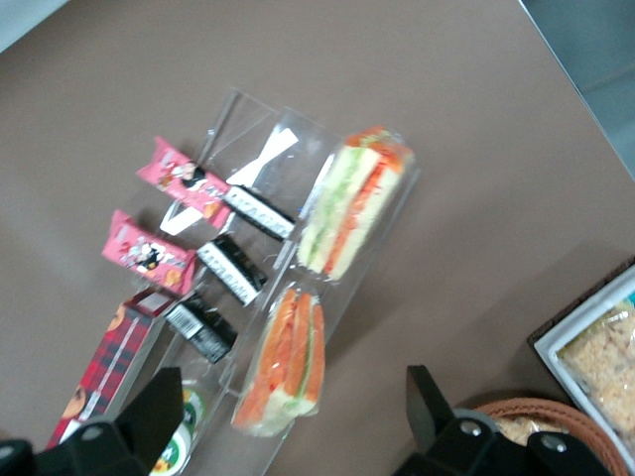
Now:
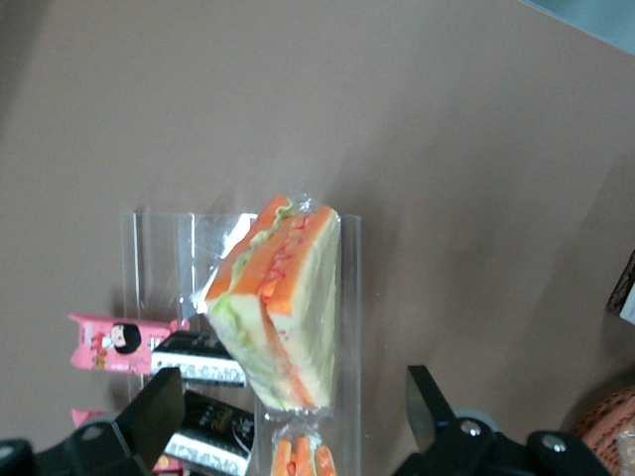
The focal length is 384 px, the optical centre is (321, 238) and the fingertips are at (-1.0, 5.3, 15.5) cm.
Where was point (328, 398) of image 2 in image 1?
[342, 273]
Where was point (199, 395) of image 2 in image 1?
[233, 241]
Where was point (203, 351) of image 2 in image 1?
[267, 204]
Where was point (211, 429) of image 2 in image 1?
[240, 262]
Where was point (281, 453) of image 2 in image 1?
[288, 296]
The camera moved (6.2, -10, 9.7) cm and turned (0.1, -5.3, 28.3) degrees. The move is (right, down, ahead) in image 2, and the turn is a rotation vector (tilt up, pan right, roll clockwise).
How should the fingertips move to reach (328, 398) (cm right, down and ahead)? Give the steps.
Same point in image 1: (342, 273)
Lens distortion: small
Corrected for the turn = (342, 273) rotated by (-0.1, 5.3, -28.3) degrees = (391, 251)
Parallax in y = 251 − 398 = -147 px
Pixels from centre = 251 − 238 = 13 px
Depth = (focal length × move down − pixels from centre × move ahead) / parallax = (384 × (-10) − 13 × 9.7) / (-147) = (-3840 − 126.1) / (-147) = -3966.1 / (-147) = 27.0 cm
Right of the camera = (x − centre x) × depth / focal length = (328 − 321) × 27.0 / 384 = 0.5 cm
Down from the camera = (y − centre y) × depth / focal length = (398 − 238) × 27.0 / 384 = 11.2 cm
From the fingertips = (right, down, depth) − fingertips = (0.5, 11.2, 27.0) − (-1.0, 5.3, 15.5) = (1.5, 5.9, 11.5) cm
Between the fingers? no
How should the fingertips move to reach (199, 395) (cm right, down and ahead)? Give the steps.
Same point in image 1: (233, 241)
Lens distortion: small
Corrected for the turn = (233, 241) rotated by (-0.1, 5.3, -28.3) degrees = (280, 274)
Parallax in y = 274 − 395 = -121 px
Pixels from centre = 274 − 238 = 36 px
Depth = (focal length × move down − pixels from centre × move ahead) / parallax = (384 × (-10) − 36 × 9.7) / (-121) = (-3840 − 349.2) / (-121) = -4189.2 / (-121) = 34.6 cm
Right of the camera ≈ -11.1 cm
Down from the camera ≈ 14.3 cm
From the fingertips = (right, down, depth) − fingertips = (-11.1, 14.3, 34.6) − (-1.0, 5.3, 15.5) = (-10.1, 9.0, 19.1) cm
Between the fingers? no
